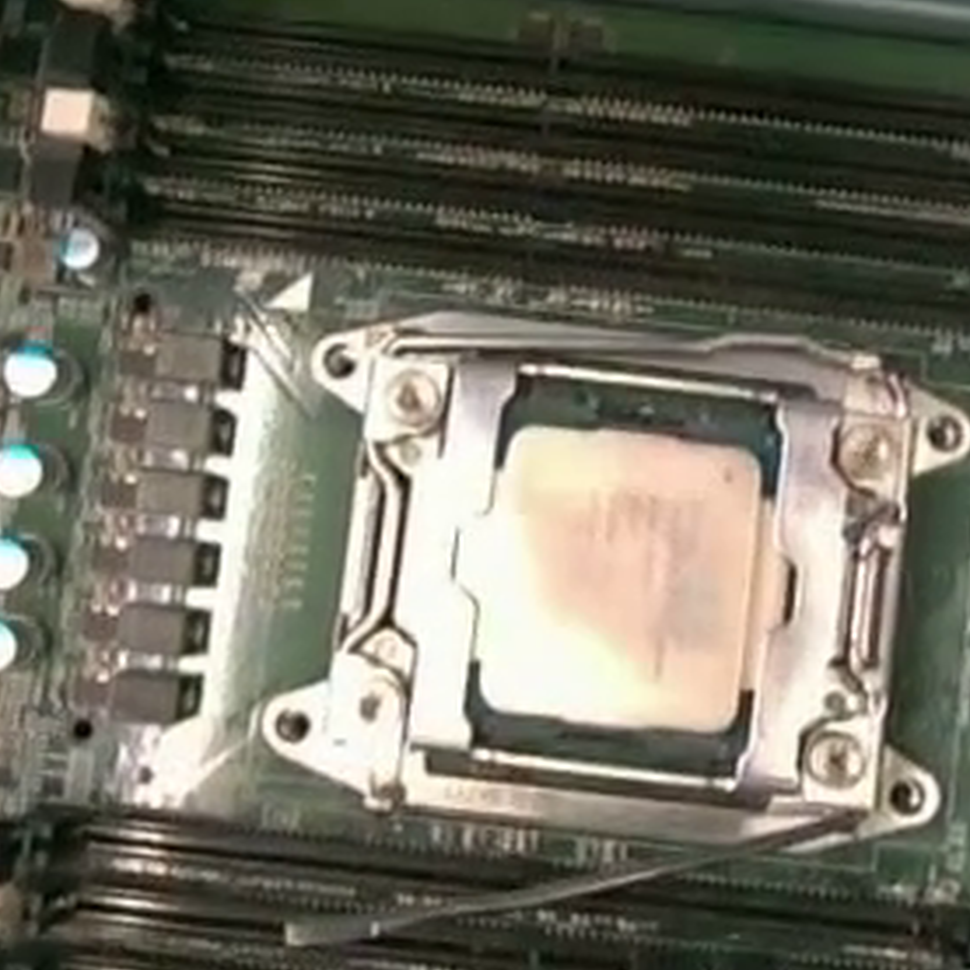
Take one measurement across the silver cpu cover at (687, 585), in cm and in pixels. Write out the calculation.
True size ~ 8.3 cm
Edges: (348, 556), (896, 604)
Apparent size = sqrt((896 - 348)**2 + (604 - 556)**2) = 550 px
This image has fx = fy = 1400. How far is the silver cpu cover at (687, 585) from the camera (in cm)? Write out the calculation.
Depth = focal length * true size / apparent size = 1400 * 8.3 / 550 = 21.1 cm
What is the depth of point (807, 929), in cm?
20.7
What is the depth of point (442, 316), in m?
0.215
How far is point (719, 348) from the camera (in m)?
0.214
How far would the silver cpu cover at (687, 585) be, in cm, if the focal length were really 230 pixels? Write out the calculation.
Depth = focal length * true size / apparent size = 230 * 8.3 / 550 = 3.5 cm
